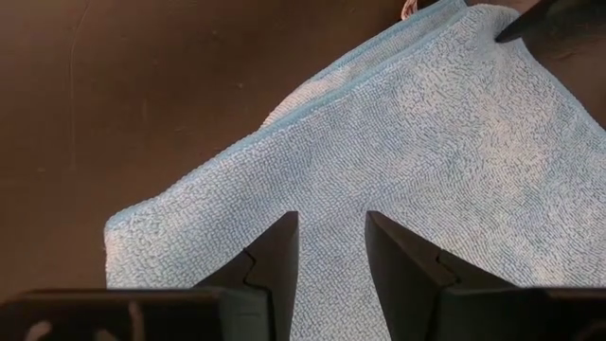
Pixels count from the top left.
Q: left or right of the jaws: the cloth @ (427, 162)
A) right B) left
A: A
Q: Determine if the end effector, advanced 10 centimeters along its pointing direction, would still be short of the cloth @ (427, 162).
A) No B) Yes
A: A
